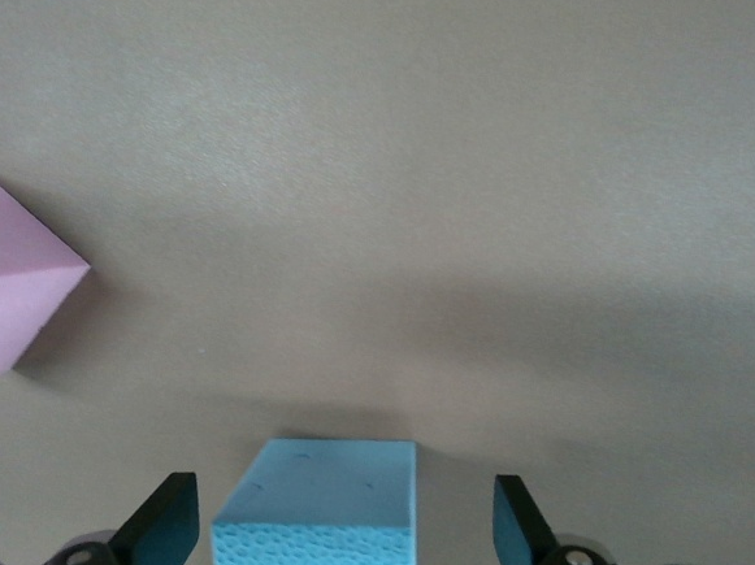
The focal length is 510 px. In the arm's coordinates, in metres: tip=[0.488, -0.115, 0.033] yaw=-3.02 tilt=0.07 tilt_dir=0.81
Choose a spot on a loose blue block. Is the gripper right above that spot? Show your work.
Loose blue block: pixel (319, 529)
Spot straight below the gripper: (345, 503)
Gap right in the picture ~ -0.006 m
Gap up in the picture ~ 0.002 m
Picture right, in the arm's axes = (cos(yaw), sin(yaw)) = (cos(-3.02), sin(-3.02)) = (-0.993, -0.121)
Picture up, in the arm's axes = (-sin(yaw), cos(yaw)) = (0.121, -0.993)
Move = gap right * picture right + gap up * picture up = -0.006 * (-0.993, -0.121) + 0.002 * (0.121, -0.993) = (0.006, -0.001) m
Goal = tip + move = (0.488, -0.115) + (0.006, -0.001) = (0.494, -0.116) m
Distance to move = sqrt(0.006**2 + (-0.001)**2) = 0.006 m
Lined up (within 0.02 m)? 0.006 < 0.02, so yes
